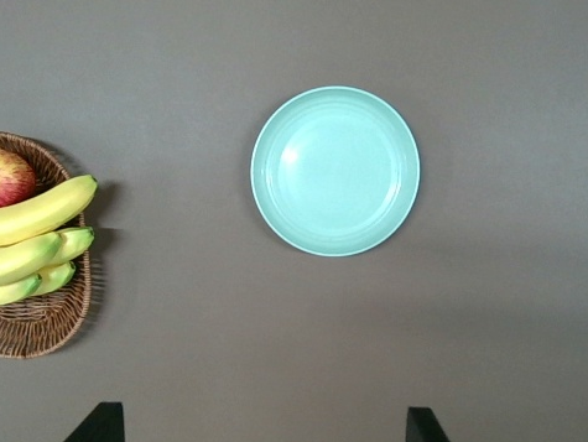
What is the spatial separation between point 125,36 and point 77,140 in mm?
138

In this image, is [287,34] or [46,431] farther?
[46,431]

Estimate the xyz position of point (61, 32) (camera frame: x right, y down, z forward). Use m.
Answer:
(-0.278, -0.224, 0.587)

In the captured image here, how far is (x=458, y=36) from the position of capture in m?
0.577

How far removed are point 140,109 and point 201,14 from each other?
13.4 centimetres

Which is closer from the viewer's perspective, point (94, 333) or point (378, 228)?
point (378, 228)

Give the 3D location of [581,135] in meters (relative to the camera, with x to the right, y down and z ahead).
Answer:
(0.348, -0.103, 0.584)

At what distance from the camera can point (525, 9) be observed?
0.573m

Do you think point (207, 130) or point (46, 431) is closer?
point (207, 130)

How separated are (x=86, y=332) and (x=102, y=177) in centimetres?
20.4

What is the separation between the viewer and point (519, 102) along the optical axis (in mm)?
582

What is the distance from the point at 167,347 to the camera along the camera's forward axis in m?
0.621

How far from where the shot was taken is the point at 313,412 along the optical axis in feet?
2.049

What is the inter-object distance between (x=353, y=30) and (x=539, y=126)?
9.92 inches

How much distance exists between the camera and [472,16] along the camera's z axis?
575 millimetres

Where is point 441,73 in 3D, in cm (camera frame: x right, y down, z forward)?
(17.6, -17.5, 58.2)

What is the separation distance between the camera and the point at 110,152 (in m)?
0.600

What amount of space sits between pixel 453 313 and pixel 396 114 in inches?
10.27

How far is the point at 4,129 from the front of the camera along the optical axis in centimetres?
60.0

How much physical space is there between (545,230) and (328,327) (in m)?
0.298

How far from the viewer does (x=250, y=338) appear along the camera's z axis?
61.7 centimetres
